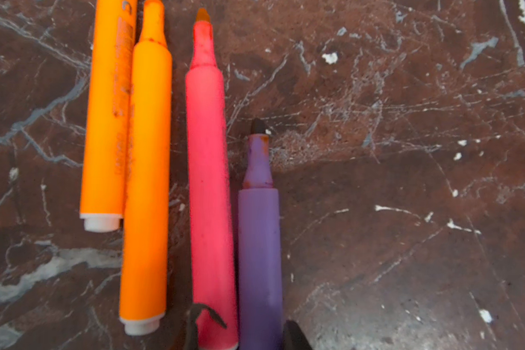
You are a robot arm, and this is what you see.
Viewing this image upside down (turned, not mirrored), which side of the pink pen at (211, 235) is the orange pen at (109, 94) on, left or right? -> right
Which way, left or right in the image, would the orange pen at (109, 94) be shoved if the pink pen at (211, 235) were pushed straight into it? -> left
